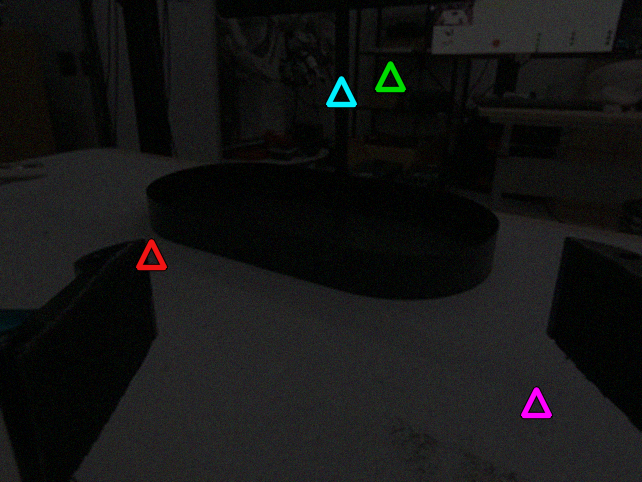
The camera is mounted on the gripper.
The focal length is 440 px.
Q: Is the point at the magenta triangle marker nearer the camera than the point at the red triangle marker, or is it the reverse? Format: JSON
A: {"result": "point at the magenta triangle marker"}
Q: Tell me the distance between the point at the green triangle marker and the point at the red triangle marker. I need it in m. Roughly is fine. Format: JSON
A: {"result_m": 3.19}
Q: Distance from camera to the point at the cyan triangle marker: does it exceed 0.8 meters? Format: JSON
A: {"result": false}
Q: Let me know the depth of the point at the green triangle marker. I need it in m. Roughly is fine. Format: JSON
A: {"result_m": 3.21}
